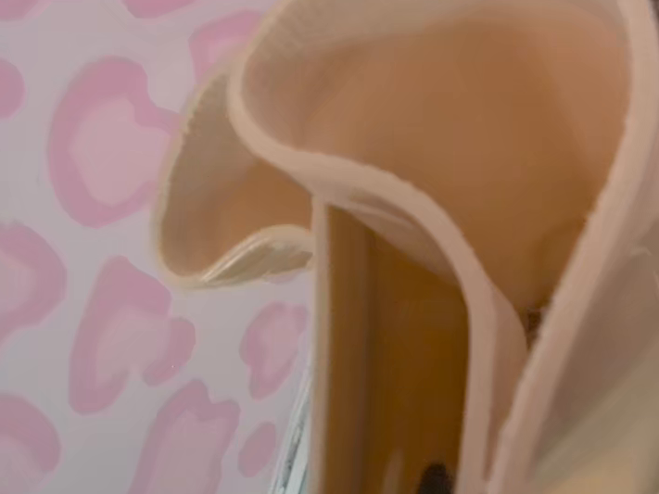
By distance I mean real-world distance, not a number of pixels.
Between the spot at x=335, y=395 and the spot at x=54, y=196, how far is it?
23 cm
Any idea how far the spot at x=22, y=346 is from the spot at x=54, y=425?
4 cm
What is the range offset of the spot at x=54, y=425 behind the spot at x=335, y=395?
24 cm
Distance from camera to the spot at x=22, y=346: does it exceed 53 cm? Write 1 for yes and 0 for no.
0
Work out how far the spot at x=54, y=196 is from the camera's viewpoint.
29 cm
